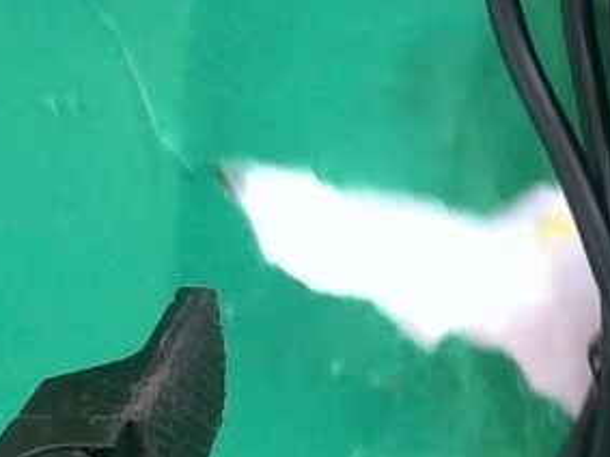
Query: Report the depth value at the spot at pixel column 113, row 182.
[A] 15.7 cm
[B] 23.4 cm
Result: B
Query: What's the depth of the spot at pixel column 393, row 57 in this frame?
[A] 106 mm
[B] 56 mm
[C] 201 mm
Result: C
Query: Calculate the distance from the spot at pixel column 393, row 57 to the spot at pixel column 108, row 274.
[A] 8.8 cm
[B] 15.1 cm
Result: A
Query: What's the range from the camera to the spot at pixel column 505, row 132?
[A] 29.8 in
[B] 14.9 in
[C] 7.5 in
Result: C
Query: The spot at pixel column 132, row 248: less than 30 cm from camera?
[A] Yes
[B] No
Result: A
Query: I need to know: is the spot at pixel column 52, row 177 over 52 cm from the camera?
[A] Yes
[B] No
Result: B
